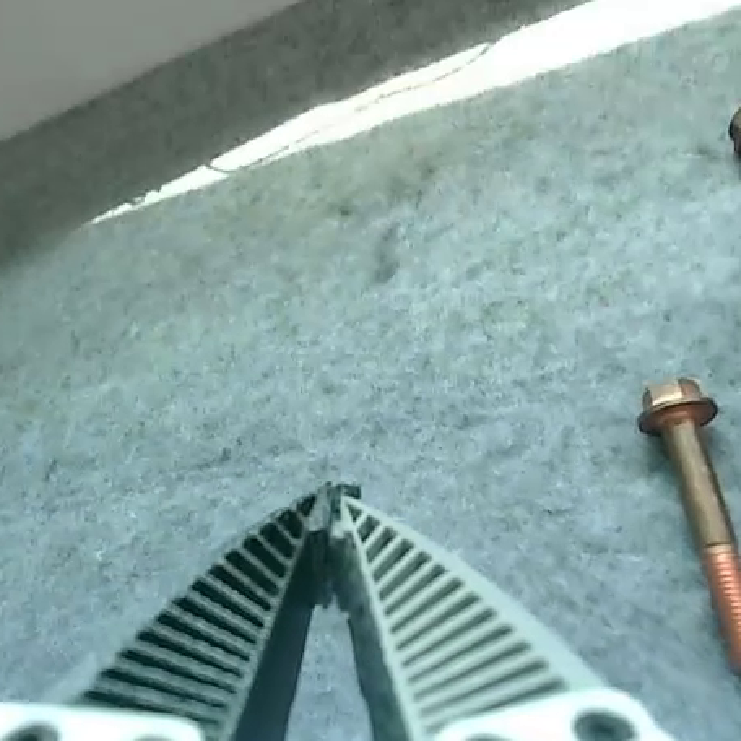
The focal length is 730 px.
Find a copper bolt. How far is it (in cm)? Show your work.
Location: (676, 407)
Edge pixels: (669, 382), (734, 669)
Apparent size = sqrt((734 - 669)^2 + (669 - 382)^2) = 294 px
Actual size ≈ 7.4 cm
Depth = focal length * actual size / apparent size = 730 * 7.4 / 294 = 18.4 cm
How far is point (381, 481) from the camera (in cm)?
24.2
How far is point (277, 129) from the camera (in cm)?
36.9
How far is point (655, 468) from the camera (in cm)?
20.7
